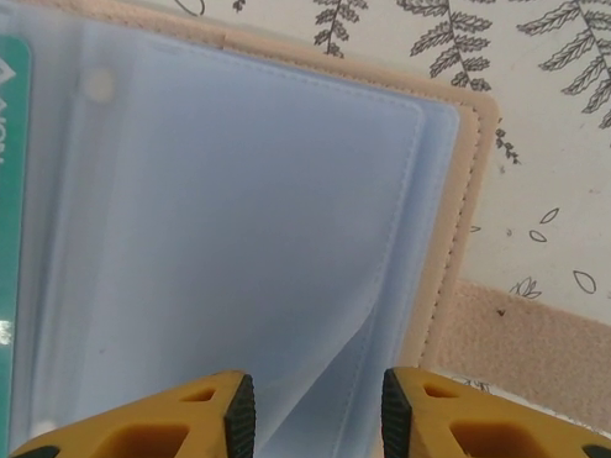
Tell me the distance between the camera and the tan strap at (563, 370). [inches] Return JSON. -> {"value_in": 4.7}
I want to know how far the opened card holder at (289, 206) is from the camera. [inches] Return JSON. -> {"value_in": 3.9}
Depth reading at the spot at (290, 300) in inches? Return JSON. -> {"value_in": 4.1}
Find the distance between the spot at (172, 63) and the camera. [inches] Return JSON. -> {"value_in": 3.7}
Quick one: depth of the spot at (426, 80) in inches? Return JSON. -> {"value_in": 4.0}
Could you estimate how far the spot at (277, 243) is from the camera in inches? Return JSON. -> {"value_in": 4.0}
